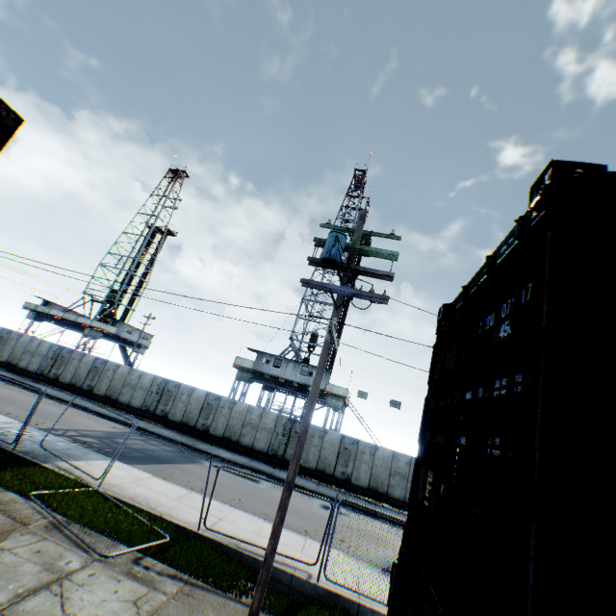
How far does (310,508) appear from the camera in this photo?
50.7 feet

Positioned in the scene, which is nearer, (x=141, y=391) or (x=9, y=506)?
(x=9, y=506)

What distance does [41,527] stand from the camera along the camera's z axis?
7199mm

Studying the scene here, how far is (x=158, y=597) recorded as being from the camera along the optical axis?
6160mm

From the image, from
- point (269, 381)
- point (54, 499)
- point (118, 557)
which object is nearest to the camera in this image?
point (118, 557)

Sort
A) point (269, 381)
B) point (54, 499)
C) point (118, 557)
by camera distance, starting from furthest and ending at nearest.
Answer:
point (269, 381) > point (54, 499) > point (118, 557)

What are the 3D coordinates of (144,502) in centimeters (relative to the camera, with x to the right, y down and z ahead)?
(-533, 637, 1007)

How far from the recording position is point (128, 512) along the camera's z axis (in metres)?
9.13

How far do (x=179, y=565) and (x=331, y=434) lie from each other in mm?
15792

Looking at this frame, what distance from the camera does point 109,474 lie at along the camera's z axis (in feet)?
37.8

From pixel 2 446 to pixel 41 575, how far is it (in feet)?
24.8

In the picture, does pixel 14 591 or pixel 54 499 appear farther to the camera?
pixel 54 499

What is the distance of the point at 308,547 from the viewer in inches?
414

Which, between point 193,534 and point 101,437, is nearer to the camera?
point 193,534

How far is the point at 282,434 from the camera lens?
2267cm

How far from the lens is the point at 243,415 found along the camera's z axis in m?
23.5

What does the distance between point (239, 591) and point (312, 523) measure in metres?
7.07

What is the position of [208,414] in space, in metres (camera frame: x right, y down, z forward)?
(-7.74, 8.26, 23.92)

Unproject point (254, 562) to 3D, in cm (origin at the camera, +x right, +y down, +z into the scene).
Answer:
(-152, 726, 879)

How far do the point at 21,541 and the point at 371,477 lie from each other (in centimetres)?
1892

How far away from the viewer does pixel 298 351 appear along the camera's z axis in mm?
38125

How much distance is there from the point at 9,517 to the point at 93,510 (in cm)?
194

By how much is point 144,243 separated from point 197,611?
48781mm
